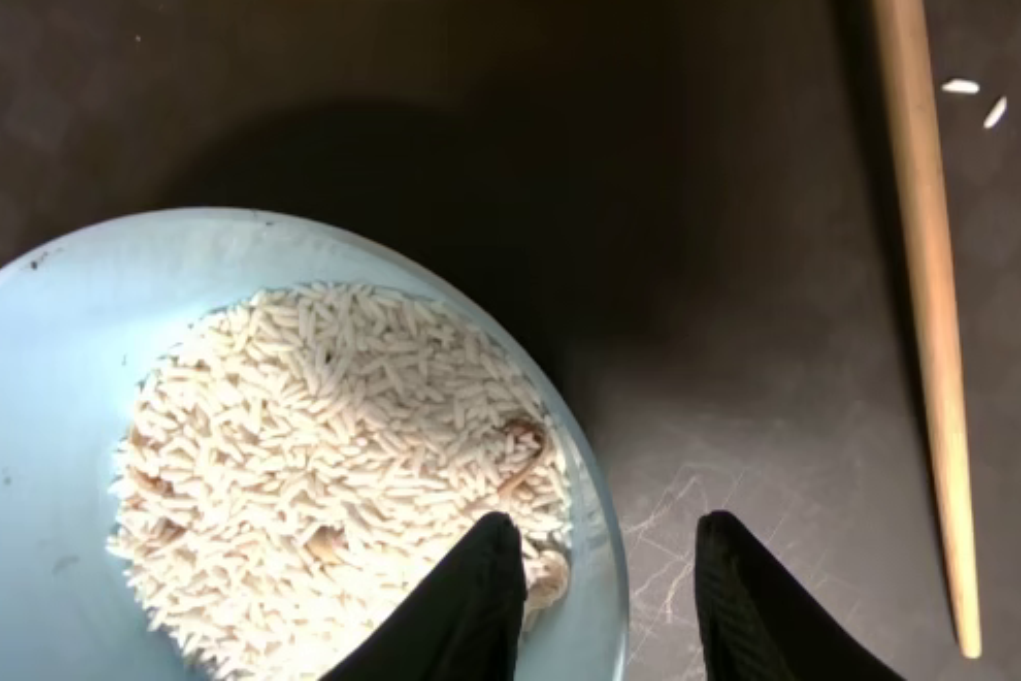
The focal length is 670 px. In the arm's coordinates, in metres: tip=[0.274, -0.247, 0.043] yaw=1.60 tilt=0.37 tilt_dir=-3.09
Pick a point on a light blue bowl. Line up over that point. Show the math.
Light blue bowl: pixel (60, 393)
Where the gripper would land: (598, 464)
Gap right in the image ≈ -0.097 m
Gap up in the image ≈ 0.016 m
Image right, in the arm's axes = (cos(yaw), sin(yaw)) = (cos(1.60), sin(1.60)) = (-0.029, 1.000)
Image up, in the arm's axes = (-sin(yaw), cos(yaw)) = (-1.000, -0.029)
Move = gap right · image right + gap up · image up = -0.097 · (-0.029, 1.000) + 0.016 · (-1.000, -0.029) = (-0.013, -0.097) m
Goal = tip + move = (0.274, -0.247) + (-0.013, -0.097) = (0.261, -0.344) m
Distance to move = √((-0.013)² + (-0.097)²) = 0.098 m
Lined up to begin with (within 0.02 m)? 0.098 ≥ 0.02, so no
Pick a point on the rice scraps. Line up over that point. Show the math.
Rice scraps: pixel (308, 452)
Where the gripper would land: (598, 464)
Gap right in the image ≈ -0.058 m
Gap up in the image ≈ 0.002 m
Image right, in the arm's axes = (cos(yaw), sin(yaw)) = (cos(1.60), sin(1.60)) = (-0.029, 1.000)
Image up, in the arm's axes = (-sin(yaw), cos(yaw)) = (-1.000, -0.029)
Move = gap right · image right + gap up · image up = -0.058 · (-0.029, 1.000) + 0.002 · (-1.000, -0.029) = (0.000, -0.058) m
Goal = tip + move = (0.274, -0.247) + (0.000, -0.058) = (0.274, -0.305) m
Distance to move = √(0.000² + (-0.058)²) = 0.058 m
Lined up to begin with (within 0.02 m)? 0.058 ≥ 0.02, so no
